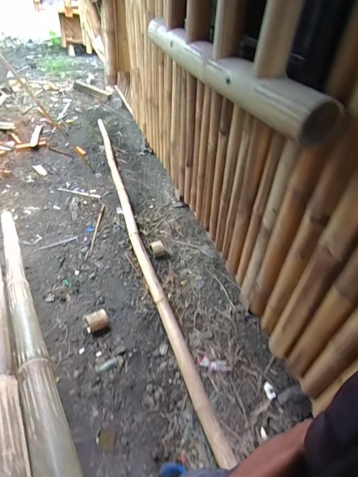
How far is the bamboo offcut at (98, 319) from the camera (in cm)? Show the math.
Opposite edges: (86, 328), (109, 319)
True span: about 12.1 cm
Apparent span = sqrt((109 - 86)^2 + (328 - 319)^2) = 25 px
Focal length: about 290 px
Distance = focal length * true span / apparent span = 290 * 12.1 / 25 = 140.4 cm
